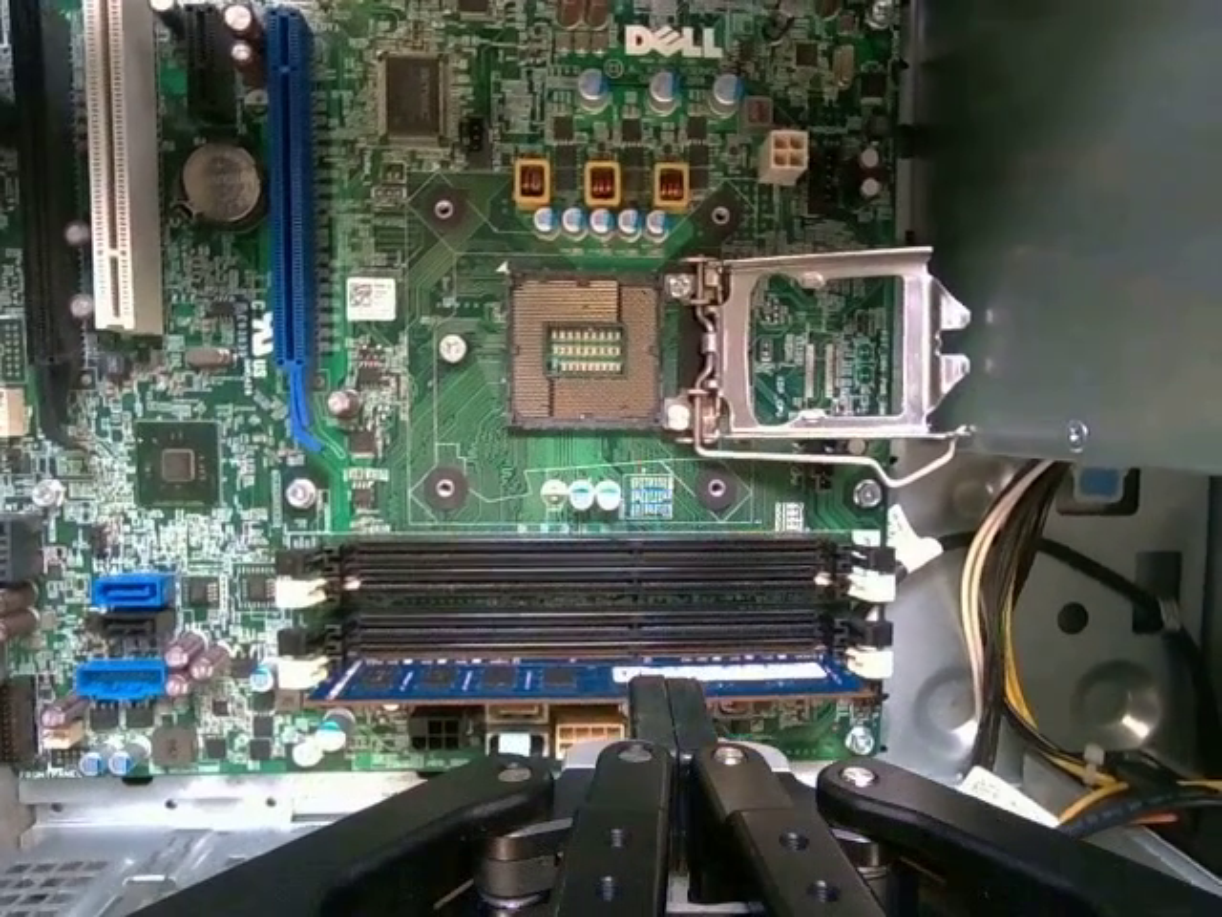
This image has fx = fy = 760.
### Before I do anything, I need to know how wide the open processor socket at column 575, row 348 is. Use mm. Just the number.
39

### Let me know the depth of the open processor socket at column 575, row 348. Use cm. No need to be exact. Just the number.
21

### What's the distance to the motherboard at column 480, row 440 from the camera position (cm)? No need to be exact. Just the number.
21

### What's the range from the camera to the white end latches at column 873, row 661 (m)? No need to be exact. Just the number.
0.20

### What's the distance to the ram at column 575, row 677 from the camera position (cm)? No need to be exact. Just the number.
19

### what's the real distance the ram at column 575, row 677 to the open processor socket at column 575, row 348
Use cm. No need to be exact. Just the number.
9

